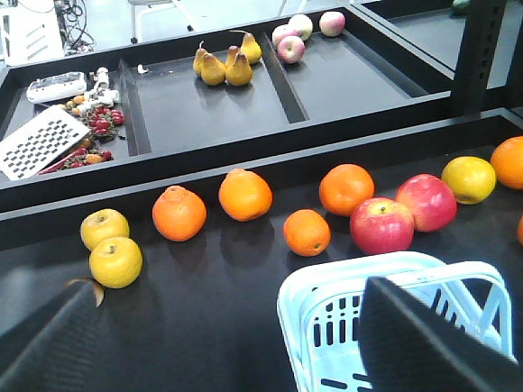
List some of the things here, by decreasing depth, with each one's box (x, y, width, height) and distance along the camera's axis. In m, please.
1. pink apple: [319, 11, 26, 26], 1.415 m
2. pink apple: [271, 24, 27, 24], 1.365 m
3. pink apple: [277, 36, 28, 28], 1.286 m
4. yellow pear: [193, 41, 15, 36], 1.277 m
5. white plastic device: [26, 72, 61, 32], 1.272 m
6. yellow pear: [225, 46, 15, 22], 1.262 m
7. yellow pear: [201, 53, 24, 33], 1.248 m
8. yellow pear: [225, 52, 27, 35], 1.225 m
9. orange fruit: [218, 169, 55, 53], 0.759 m
10. yellow apple: [80, 208, 50, 43], 0.749 m
11. orange fruit: [152, 186, 54, 56], 0.747 m
12. orange fruit: [319, 164, 56, 53], 0.743 m
13. orange fruit: [283, 209, 48, 48], 0.691 m
14. yellow apple: [89, 237, 53, 51], 0.685 m
15. pink apple: [395, 174, 62, 58], 0.684 m
16. pink apple: [350, 197, 64, 57], 0.660 m

